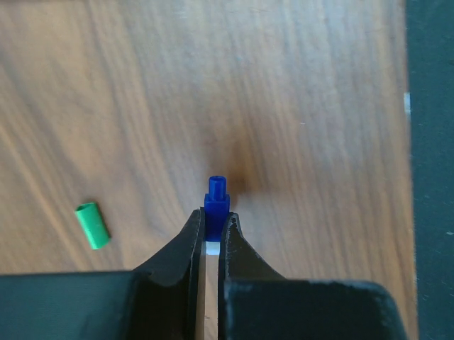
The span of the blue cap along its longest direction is 0.032 m.
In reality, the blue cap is 0.012 m wide.
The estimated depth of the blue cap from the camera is 0.134 m.
